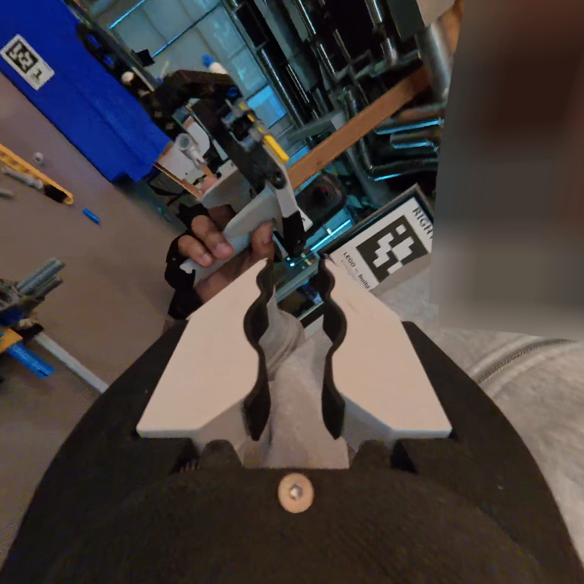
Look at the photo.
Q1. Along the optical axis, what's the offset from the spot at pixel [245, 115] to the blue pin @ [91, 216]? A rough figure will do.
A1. 141 mm

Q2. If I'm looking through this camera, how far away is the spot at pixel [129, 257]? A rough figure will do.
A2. 302 mm

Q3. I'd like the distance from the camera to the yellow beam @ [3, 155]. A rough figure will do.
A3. 227 mm

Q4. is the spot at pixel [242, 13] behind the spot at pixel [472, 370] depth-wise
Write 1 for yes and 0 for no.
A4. 1

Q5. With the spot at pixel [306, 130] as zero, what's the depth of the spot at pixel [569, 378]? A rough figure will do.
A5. -4670 mm

